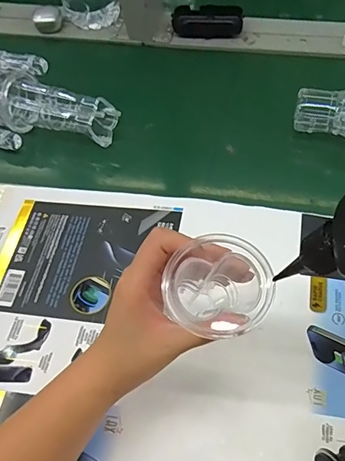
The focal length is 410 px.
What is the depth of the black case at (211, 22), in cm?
65.7
